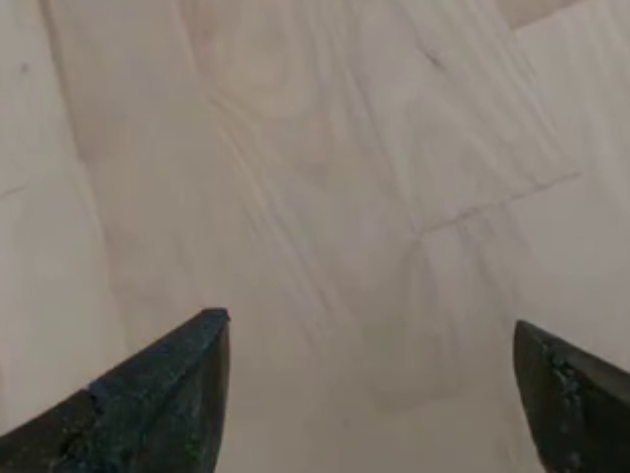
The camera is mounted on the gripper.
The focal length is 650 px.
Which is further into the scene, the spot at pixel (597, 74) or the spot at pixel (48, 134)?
The spot at pixel (48, 134).
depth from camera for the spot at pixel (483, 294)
~17.5 cm.
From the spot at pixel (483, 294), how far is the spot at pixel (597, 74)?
~6.9 cm.
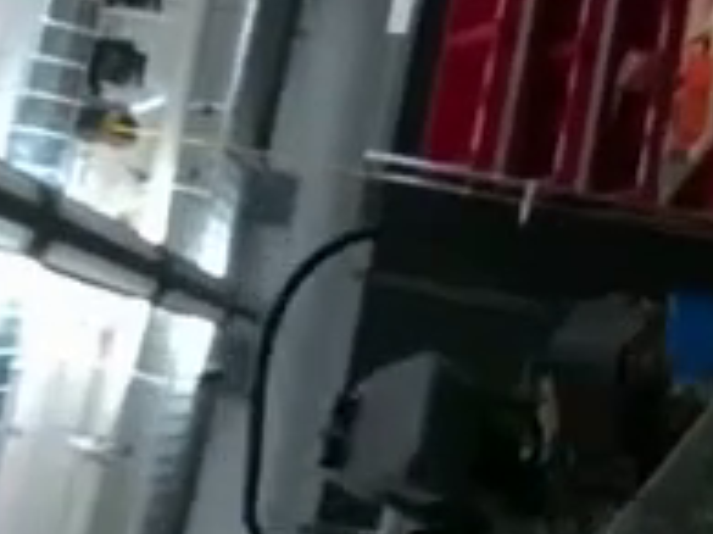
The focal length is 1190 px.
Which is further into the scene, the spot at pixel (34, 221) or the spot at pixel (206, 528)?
The spot at pixel (206, 528).
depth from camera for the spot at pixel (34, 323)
~406.1 cm.
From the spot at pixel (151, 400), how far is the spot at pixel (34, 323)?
~65.4 cm.
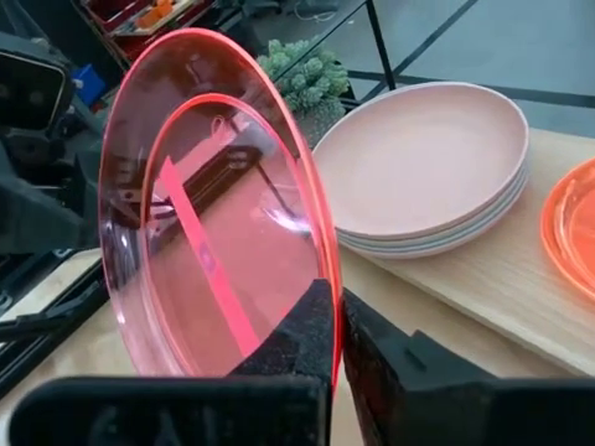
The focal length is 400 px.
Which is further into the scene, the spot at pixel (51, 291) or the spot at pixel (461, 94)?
The spot at pixel (51, 291).
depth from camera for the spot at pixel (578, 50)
~177.3 cm.
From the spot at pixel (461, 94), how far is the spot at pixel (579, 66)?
~177.3 cm.
